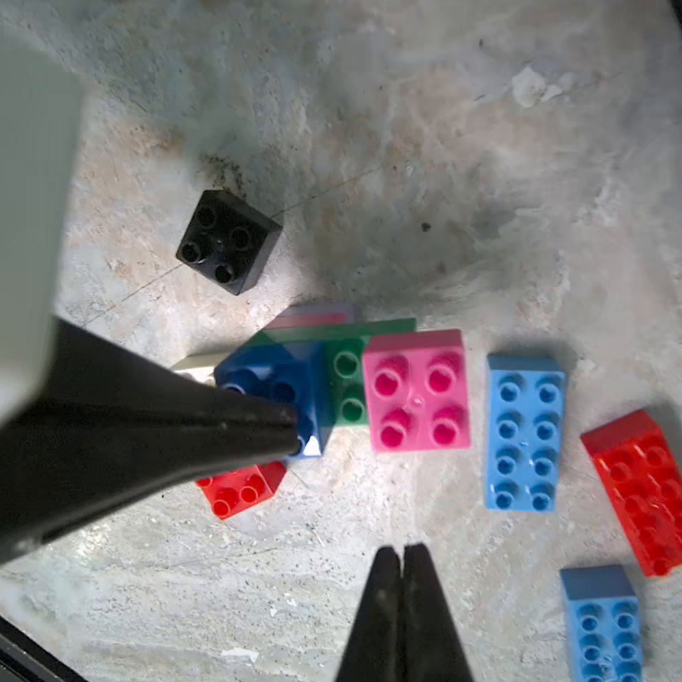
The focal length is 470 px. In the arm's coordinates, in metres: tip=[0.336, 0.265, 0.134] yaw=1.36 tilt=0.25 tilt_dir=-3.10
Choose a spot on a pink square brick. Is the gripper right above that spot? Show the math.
Pink square brick: at (413, 365)
Spot straight below the gripper: (405, 441)
Gap right in the image ≈ 0.002 m
Gap up in the image ≈ 0.023 m
Image right, in the arm's axes = (cos(yaw), sin(yaw)) = (cos(1.36), sin(1.36)) = (0.209, 0.978)
Image up, in the arm's axes = (-sin(yaw), cos(yaw)) = (-0.978, 0.209)
Move = gap right × image right + gap up × image up = 0.002 × (0.209, 0.978) + 0.023 × (-0.978, 0.209) = (-0.022, 0.007) m
Goal = tip + move = (0.336, 0.265) + (-0.022, 0.007) = (0.314, 0.272) m
Length of the move = √((-0.022)² + 0.007²) = 0.023 m
Lined up (within 0.02 m)? 0.023 ≥ 0.02, so no
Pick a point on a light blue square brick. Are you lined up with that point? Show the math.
Light blue square brick: at (529, 382)
Spot straight below the gripper: (405, 441)
Gap right in the image ≈ 0.050 m
Gap up in the image ≈ -0.004 m
Image right, in the arm's axes = (cos(yaw), sin(yaw)) = (cos(1.36), sin(1.36)) = (0.209, 0.978)
Image up, in the arm's axes = (-sin(yaw), cos(yaw)) = (-0.978, 0.209)
Move = gap right × image right + gap up × image up = 0.050 × (0.209, 0.978) + (-0.004) × (-0.978, 0.209) = (0.014, 0.048) m
Goal = tip + move = (0.336, 0.265) + (0.014, 0.048) = (0.350, 0.313) m
Length of the move = √(0.014² + 0.048²) = 0.050 m
Lined up (within 0.02 m)? 0.050 ≥ 0.02, so no
